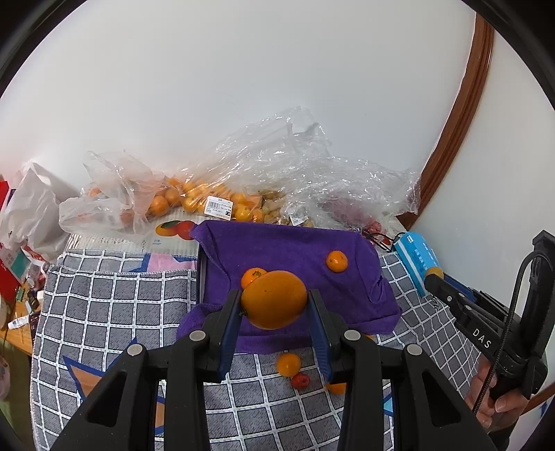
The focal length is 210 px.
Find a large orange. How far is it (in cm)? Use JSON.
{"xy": [274, 299], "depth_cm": 10.5}
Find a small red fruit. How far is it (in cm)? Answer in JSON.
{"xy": [299, 381], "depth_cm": 22.5}
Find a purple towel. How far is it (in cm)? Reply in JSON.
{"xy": [357, 293], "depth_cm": 36.3}
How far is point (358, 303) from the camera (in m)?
0.345
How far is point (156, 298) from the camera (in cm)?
26.7
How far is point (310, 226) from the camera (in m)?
0.435
